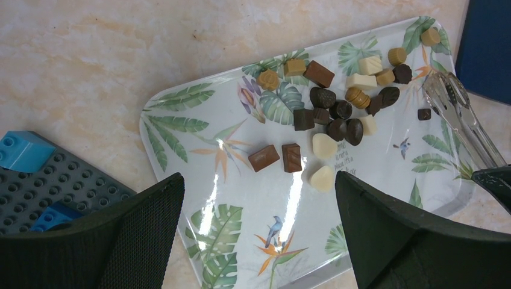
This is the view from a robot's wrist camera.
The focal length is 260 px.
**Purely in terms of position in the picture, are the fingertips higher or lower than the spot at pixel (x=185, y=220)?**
higher

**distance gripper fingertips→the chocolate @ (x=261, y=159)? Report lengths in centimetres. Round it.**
17 cm

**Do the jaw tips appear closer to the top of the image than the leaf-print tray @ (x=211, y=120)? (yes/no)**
no

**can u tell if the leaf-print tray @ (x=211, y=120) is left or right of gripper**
left

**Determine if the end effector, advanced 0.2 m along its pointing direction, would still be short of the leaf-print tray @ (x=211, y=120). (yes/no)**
no

